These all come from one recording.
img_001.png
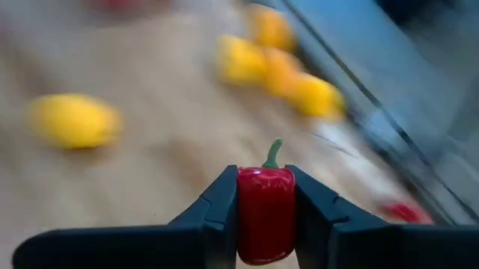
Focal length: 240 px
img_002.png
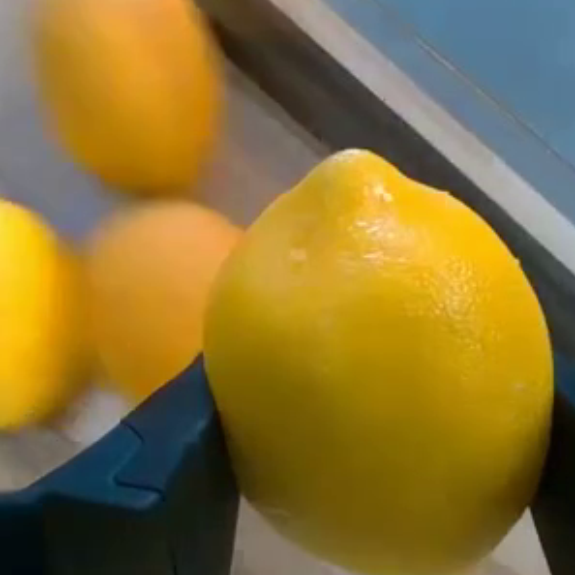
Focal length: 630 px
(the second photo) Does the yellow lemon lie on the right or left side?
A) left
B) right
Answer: B
